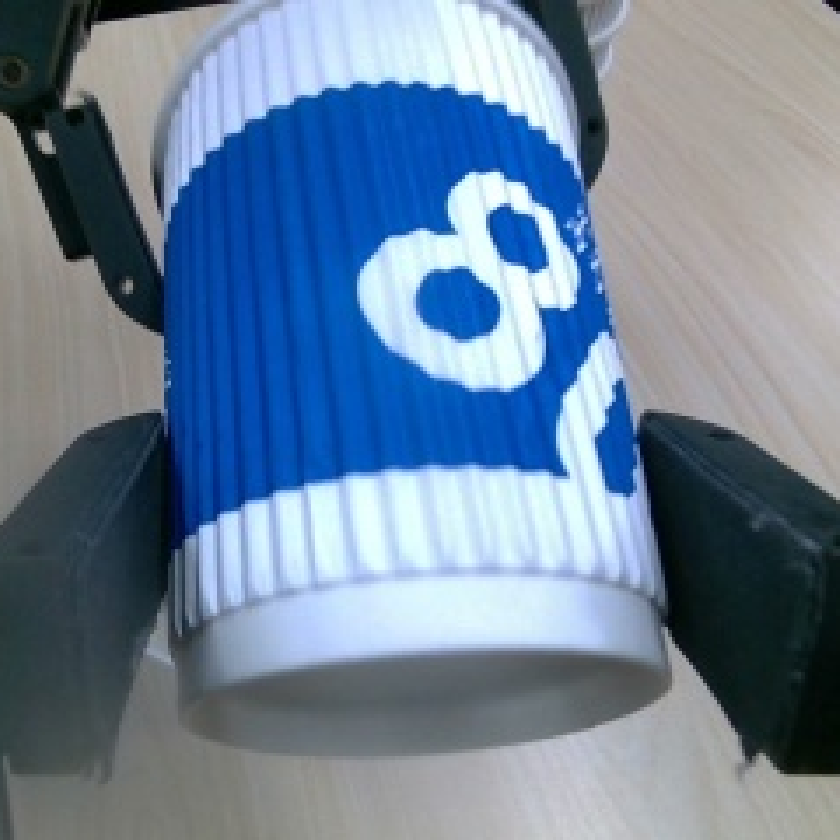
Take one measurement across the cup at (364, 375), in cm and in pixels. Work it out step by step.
True span: about 4.9 cm
Endpoints: (170, 384), (617, 364)
Span in the image = sqrt((617 - 170)^2 + (384 - 364)^2) = 447 px
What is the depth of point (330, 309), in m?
0.074
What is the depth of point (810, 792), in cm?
24.8
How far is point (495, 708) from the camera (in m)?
0.086
